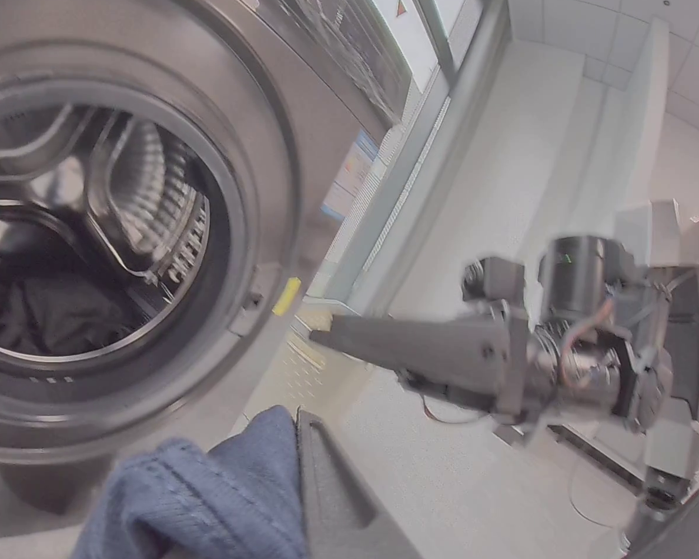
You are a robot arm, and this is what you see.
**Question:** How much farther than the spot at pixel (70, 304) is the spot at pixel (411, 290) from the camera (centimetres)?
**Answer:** 227.5

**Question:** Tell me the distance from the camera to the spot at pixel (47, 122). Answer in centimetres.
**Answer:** 24.9

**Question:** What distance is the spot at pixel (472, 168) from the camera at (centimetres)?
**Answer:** 235.3

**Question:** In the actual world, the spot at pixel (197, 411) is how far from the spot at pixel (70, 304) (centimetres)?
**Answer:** 22.4

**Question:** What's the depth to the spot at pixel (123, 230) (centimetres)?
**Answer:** 43.2

